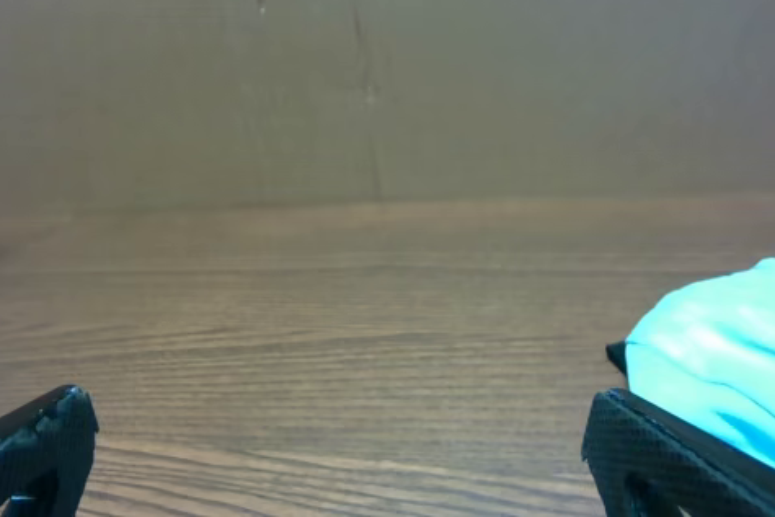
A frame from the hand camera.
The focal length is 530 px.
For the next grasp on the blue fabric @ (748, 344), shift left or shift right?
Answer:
right
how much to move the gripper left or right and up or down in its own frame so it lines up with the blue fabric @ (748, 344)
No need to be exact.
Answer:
right: 239 mm, down: 123 mm
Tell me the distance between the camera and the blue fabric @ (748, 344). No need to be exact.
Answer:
around 308 mm
